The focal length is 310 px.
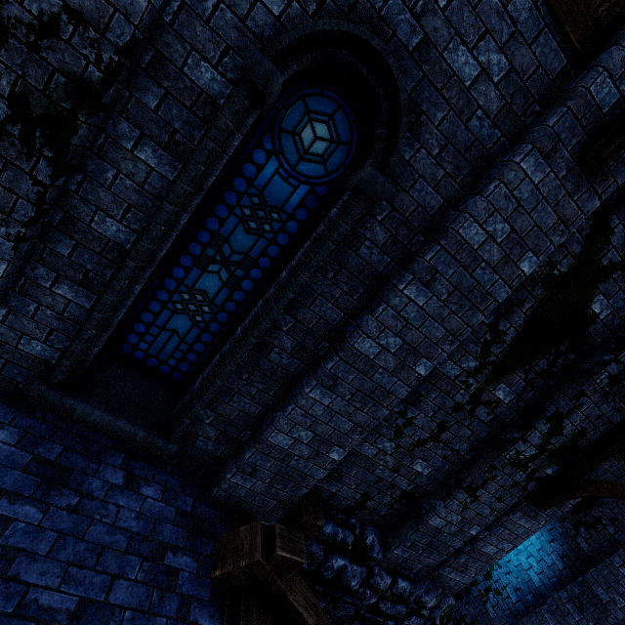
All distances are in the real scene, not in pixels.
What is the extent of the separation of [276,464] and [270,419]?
0.57m

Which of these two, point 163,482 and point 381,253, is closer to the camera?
point 381,253

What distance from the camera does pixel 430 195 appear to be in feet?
10.0

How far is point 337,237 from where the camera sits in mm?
2818

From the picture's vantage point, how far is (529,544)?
28.6ft

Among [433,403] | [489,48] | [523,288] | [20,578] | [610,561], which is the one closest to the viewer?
[20,578]

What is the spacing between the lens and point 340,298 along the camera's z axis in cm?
334

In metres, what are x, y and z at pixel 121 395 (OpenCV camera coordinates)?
(-2.10, 0.92, 3.44)

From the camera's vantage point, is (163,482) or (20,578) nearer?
(20,578)

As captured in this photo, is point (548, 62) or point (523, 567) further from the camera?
point (523, 567)

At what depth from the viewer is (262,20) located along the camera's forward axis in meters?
2.39

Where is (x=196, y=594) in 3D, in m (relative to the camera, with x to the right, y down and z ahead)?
(-1.11, 2.70, 3.00)

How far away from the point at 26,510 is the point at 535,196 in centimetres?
528

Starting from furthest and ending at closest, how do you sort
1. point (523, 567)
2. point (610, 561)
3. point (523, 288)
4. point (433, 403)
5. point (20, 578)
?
point (523, 567) → point (610, 561) → point (433, 403) → point (523, 288) → point (20, 578)

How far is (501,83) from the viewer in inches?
109

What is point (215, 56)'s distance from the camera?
2434 mm

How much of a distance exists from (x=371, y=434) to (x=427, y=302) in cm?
201

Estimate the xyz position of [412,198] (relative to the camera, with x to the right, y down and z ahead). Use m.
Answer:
(0.98, -1.11, 3.04)

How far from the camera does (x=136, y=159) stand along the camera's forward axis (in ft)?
8.61

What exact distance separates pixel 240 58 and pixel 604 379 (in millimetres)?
5299

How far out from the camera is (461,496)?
4426 mm

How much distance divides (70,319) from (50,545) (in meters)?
1.92

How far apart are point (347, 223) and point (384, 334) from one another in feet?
3.97
